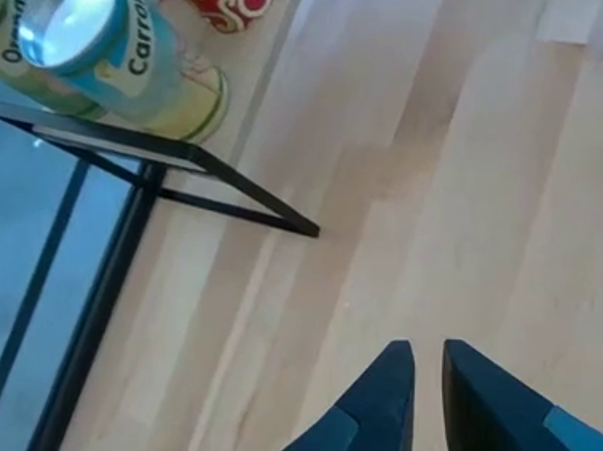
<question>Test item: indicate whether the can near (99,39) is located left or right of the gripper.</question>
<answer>left</answer>
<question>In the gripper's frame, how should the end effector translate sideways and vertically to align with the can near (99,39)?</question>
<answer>left 15.3 centimeters, up 7.9 centimeters</answer>
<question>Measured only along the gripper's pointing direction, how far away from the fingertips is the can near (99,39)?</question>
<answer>~19.3 centimeters</answer>
